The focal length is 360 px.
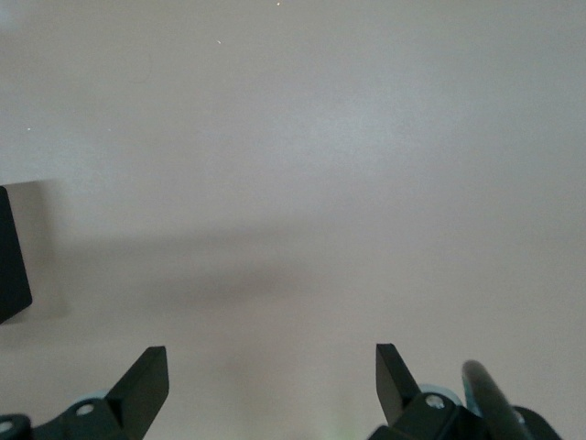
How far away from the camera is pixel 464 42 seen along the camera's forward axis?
0.584 metres

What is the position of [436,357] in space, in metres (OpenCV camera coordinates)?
(0.265, 0.257, 0.662)

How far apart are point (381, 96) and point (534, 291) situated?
0.450m

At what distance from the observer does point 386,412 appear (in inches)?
5.29

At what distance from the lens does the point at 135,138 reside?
61.4 cm

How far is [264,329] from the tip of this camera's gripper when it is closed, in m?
0.518

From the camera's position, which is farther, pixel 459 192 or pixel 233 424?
pixel 233 424

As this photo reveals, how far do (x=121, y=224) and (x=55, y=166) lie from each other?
152 millimetres

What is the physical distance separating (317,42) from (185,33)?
221 millimetres

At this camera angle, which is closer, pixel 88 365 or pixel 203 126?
pixel 203 126

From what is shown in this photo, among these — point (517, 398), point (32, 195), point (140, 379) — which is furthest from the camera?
point (517, 398)

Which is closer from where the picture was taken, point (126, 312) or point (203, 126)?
point (203, 126)

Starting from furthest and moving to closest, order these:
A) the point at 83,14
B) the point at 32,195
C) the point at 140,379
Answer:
1. the point at 32,195
2. the point at 83,14
3. the point at 140,379

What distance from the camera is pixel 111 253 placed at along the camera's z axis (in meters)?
0.643

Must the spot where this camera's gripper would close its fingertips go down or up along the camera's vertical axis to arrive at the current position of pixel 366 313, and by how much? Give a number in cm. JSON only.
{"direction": "down", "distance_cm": 10.9}

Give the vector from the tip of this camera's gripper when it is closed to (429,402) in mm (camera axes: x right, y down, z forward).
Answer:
(51, -6, -59)

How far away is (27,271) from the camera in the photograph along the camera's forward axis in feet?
2.127

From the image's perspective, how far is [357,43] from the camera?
1.924 feet

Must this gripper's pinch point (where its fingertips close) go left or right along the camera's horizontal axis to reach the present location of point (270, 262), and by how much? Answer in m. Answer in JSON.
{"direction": "left", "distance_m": 0.034}

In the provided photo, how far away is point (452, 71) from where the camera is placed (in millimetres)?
591

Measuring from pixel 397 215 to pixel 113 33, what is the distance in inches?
22.70

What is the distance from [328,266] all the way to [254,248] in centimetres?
13.7

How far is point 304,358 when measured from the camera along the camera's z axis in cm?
66.7

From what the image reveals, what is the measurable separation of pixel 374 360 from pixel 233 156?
0.457 metres

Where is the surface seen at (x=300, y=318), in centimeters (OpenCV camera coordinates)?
(1.0, 17.9, 65.5)

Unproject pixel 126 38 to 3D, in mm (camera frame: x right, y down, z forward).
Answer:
(-283, -308, 590)

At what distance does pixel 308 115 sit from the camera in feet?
1.982
